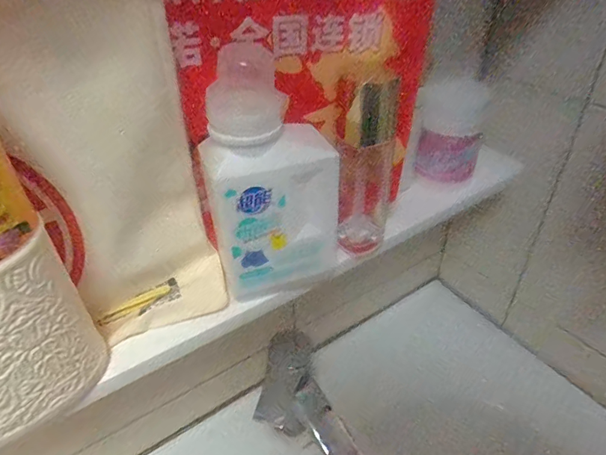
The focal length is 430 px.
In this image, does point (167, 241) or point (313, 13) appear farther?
point (167, 241)

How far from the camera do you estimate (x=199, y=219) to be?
0.336 meters

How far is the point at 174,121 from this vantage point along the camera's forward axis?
0.283 meters

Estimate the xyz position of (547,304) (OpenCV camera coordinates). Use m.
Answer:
(0.340, 0.106, 0.598)

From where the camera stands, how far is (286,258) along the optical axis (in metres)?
0.325

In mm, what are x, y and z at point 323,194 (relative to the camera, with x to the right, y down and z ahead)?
(14, -24, 306)

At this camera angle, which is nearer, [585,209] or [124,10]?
[124,10]

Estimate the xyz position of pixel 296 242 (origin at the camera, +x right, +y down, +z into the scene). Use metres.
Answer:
(-0.005, 0.011, 0.320)

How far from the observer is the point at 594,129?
34.5 cm

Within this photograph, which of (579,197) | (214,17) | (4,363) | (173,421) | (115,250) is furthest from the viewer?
(173,421)

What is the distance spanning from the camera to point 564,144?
1.284ft

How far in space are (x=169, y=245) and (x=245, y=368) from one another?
1.082 feet

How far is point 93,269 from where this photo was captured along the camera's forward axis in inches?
11.84

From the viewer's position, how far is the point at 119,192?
292 millimetres

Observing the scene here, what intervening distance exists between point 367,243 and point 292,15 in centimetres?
20.2

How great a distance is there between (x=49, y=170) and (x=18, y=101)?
0.043m

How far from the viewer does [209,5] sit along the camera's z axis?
0.264 m

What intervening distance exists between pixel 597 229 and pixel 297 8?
395mm

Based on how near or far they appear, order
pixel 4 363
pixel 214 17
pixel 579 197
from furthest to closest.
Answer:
pixel 579 197, pixel 214 17, pixel 4 363

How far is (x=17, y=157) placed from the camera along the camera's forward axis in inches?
9.80

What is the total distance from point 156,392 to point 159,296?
31.0 centimetres

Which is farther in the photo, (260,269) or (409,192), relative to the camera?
(409,192)

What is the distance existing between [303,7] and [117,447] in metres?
0.556
